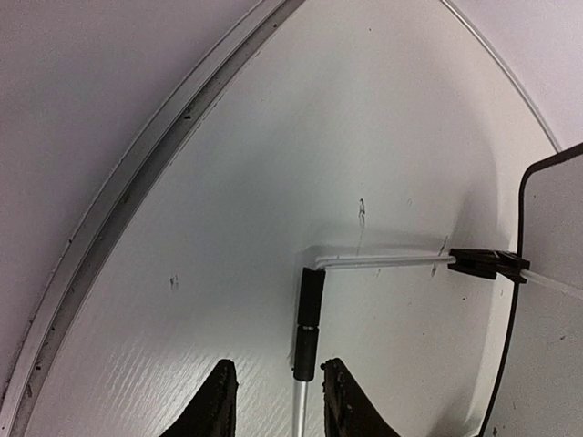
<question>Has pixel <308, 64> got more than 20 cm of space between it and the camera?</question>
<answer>No</answer>
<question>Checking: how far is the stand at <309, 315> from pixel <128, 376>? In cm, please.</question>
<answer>Approximately 9.2 cm.</answer>
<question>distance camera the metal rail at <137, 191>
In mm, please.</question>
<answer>That's 129 mm.</answer>
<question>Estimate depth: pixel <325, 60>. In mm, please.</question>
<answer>Looks like 159 mm.</answer>
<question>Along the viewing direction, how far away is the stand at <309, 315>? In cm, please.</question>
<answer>The camera is 13.8 cm from the stand at <309, 315>.</answer>
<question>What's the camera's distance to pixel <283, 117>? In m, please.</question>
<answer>Maybe 0.150 m.</answer>
